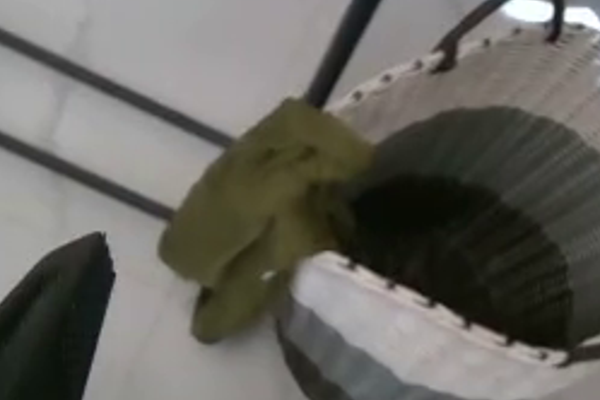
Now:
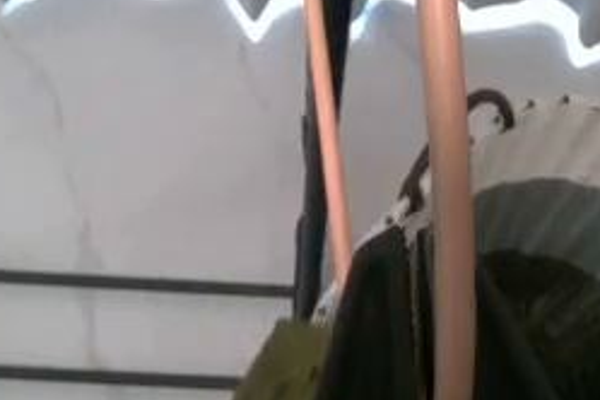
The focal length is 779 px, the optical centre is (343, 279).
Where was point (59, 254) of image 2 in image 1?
[50, 35]
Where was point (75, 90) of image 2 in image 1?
out of view
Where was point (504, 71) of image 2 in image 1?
hidden
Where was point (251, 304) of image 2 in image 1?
hidden
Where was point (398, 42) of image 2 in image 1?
out of view
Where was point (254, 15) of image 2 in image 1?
out of view
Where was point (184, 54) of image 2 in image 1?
out of view
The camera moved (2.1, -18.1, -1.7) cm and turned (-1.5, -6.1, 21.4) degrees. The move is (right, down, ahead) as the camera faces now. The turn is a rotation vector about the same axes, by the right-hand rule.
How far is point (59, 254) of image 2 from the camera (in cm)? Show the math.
In image 1: (50, 35)
Lens distortion: small
With the camera's turn undone = (50, 35) rotated by (1.5, 6.1, -21.4) degrees = (69, 128)
Shift in y = 128 - 254 = -126 px
Pixels from centre = 128 - 279 = -151 px
Depth = (focal length · move down - pixels from centre · move ahead) / shift = (779 · (-18.1) - (-151) · (-1.7)) / (-126) = (-14099.9 - 256.7) / (-126) = -14356.6 / (-126) = 113.9 cm
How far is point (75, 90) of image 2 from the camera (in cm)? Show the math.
In image 1: out of view, so can't triangulate
Depth by eye ≈ 124.9 cm
